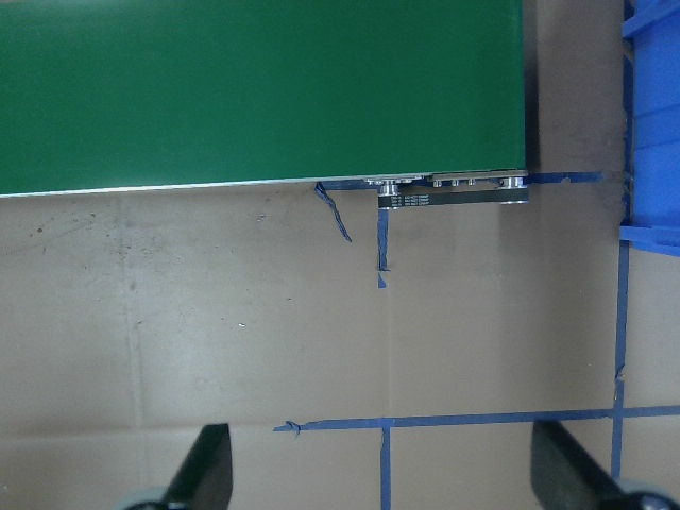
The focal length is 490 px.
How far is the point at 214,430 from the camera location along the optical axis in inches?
5.45

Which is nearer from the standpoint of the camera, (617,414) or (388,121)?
(388,121)

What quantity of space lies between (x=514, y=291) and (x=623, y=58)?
0.797 feet

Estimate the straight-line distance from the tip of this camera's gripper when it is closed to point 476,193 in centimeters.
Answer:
29.1

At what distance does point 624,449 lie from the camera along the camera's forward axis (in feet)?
1.662

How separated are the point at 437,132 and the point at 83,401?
1.392 feet

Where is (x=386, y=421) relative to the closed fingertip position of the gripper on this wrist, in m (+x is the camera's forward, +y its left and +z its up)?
(0.338, -0.033, -0.110)

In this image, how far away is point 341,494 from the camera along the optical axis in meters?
0.505

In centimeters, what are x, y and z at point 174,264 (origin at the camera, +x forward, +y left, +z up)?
(47.9, 16.2, -0.9)

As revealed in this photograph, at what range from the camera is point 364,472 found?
50.4cm

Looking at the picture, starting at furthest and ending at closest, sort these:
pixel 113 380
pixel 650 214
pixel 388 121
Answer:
1. pixel 113 380
2. pixel 650 214
3. pixel 388 121

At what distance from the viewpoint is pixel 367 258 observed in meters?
0.481

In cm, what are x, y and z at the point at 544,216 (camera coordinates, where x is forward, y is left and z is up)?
(48.1, -19.7, 3.8)

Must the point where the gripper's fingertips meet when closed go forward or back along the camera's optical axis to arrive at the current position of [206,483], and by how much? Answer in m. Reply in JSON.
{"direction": "back", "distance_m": 0.039}

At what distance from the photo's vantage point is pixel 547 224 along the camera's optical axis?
0.481 meters

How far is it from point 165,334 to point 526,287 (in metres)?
0.358

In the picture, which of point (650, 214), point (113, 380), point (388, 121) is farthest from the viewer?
point (113, 380)

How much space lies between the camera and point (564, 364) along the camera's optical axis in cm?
49.6

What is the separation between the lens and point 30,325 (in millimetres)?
482

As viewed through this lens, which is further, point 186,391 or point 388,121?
point 186,391

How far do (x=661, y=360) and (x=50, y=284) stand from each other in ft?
2.005

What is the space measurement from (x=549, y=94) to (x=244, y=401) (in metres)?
0.420

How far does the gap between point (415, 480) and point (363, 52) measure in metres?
0.412

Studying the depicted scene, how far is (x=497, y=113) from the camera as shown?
40.2 centimetres

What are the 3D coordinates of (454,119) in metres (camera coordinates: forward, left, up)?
(0.401, -0.091, 0.110)

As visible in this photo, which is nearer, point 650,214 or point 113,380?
point 650,214

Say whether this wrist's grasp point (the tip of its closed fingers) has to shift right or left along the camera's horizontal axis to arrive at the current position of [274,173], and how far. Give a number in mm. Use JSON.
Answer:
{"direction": "left", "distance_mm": 67}
